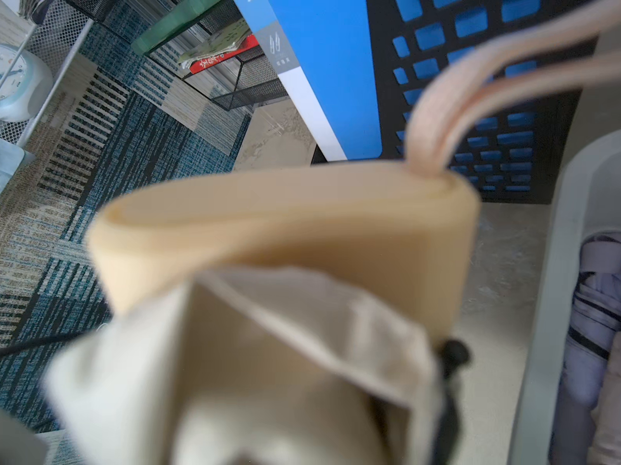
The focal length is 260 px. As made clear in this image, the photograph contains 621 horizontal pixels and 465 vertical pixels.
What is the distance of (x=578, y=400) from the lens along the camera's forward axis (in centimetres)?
18.0

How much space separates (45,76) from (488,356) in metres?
0.680

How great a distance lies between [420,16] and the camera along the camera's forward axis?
143 mm

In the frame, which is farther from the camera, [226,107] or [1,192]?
[226,107]

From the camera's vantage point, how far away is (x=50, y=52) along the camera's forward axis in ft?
1.305

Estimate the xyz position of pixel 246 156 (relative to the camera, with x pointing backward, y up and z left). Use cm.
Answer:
(-65.7, 17.9, 16.1)

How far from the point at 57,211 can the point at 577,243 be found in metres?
0.722

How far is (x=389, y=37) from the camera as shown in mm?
159

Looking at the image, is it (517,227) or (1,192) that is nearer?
(517,227)

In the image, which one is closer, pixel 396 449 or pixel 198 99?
pixel 396 449

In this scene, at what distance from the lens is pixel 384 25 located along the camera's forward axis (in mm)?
153

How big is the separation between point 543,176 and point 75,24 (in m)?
0.659

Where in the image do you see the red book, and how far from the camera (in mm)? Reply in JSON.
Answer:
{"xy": [219, 58], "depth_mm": 391}

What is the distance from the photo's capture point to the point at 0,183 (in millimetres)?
359

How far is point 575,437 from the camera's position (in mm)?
176

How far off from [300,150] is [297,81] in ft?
0.831

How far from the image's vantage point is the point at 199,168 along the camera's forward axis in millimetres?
681

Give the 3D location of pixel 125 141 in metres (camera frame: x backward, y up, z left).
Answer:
(-0.558, 0.183, 0.399)
